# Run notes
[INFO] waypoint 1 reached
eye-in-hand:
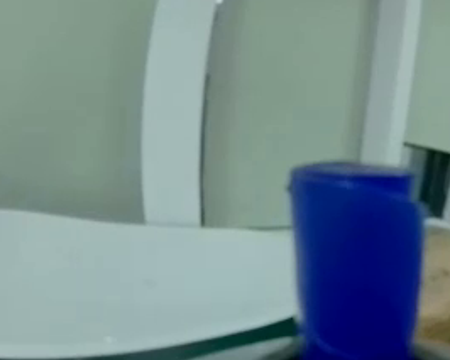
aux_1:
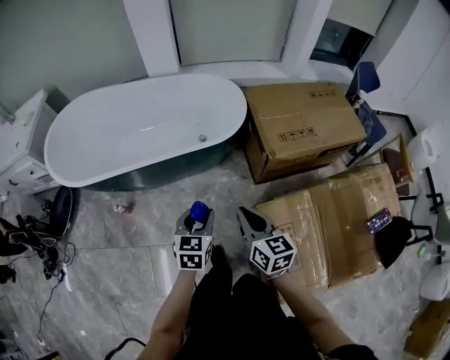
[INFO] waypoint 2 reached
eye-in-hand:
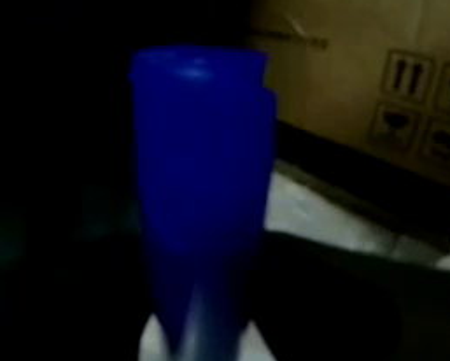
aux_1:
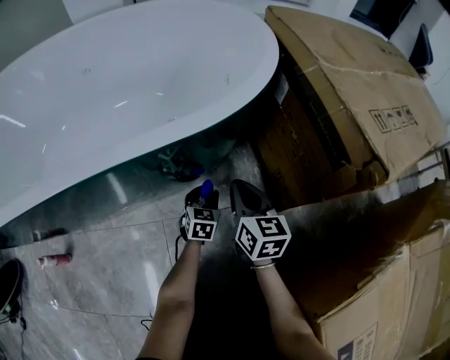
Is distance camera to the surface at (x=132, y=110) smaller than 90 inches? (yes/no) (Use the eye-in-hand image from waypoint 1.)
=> Yes
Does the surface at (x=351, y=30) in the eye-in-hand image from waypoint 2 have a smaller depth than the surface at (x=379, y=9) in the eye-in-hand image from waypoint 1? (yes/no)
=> Yes
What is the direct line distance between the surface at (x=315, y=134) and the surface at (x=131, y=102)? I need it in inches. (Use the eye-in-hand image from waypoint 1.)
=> Around 31.1 inches
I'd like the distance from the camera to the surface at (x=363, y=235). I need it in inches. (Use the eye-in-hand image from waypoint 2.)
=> Around 10.4 inches
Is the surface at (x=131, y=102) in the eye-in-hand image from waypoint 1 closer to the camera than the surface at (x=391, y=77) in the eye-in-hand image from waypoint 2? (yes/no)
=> No
